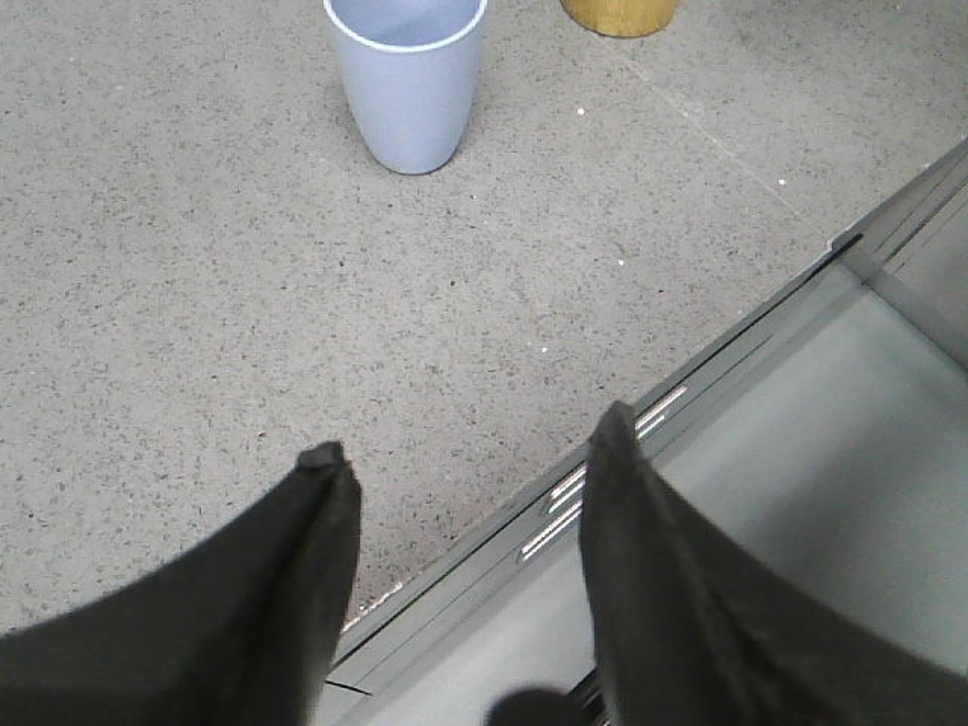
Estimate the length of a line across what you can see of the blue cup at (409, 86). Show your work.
Real size ≈ 6.7 cm
Opposite edges: (344, 86), (474, 86)
Size in pixels = 474 - 344 = 130 px
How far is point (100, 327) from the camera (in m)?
0.383
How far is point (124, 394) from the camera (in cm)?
36.7
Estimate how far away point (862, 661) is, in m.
0.066
